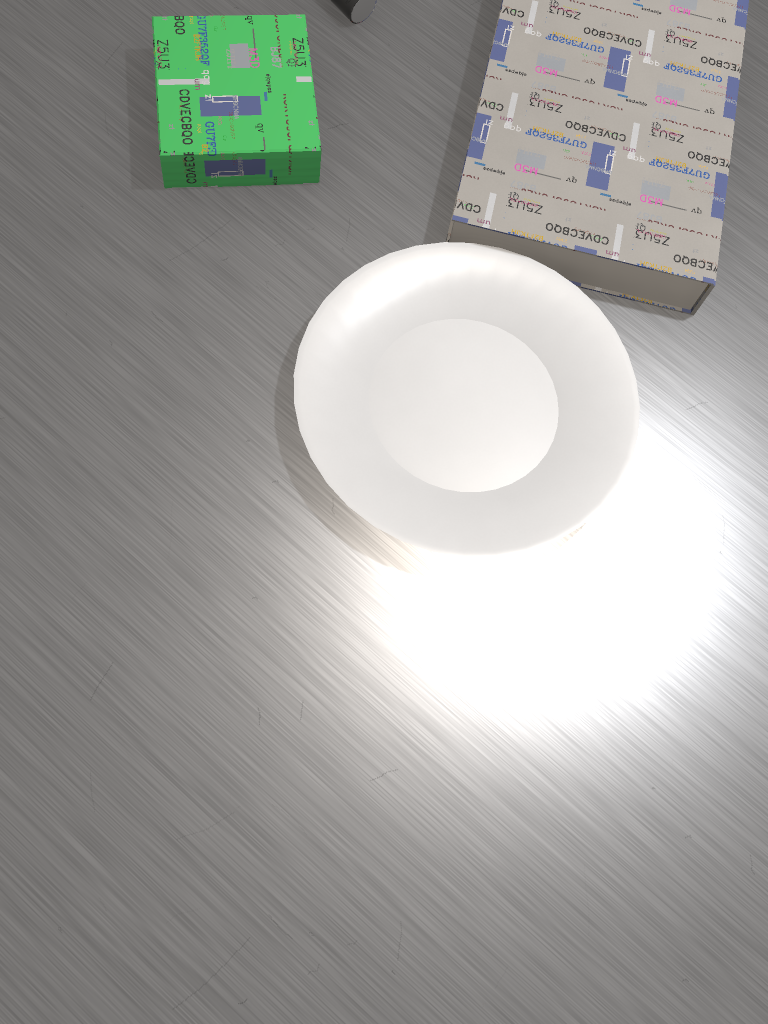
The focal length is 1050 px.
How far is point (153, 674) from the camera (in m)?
0.431
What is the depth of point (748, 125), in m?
0.564
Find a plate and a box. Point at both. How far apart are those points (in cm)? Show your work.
Plate: pixel (466, 399), depth ≈ 48.5 cm
Box: pixel (235, 101), depth ≈ 50.3 cm
Difference in the image plane ≈ 18.1 cm
Depth difference = 50.3 − 48.5 = 1.8 cm
Straight-line distance = √(difference in the image plane² + depth difference²) = √(18.1² + 1.8²) = 18.2 cm
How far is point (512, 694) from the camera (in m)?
0.443
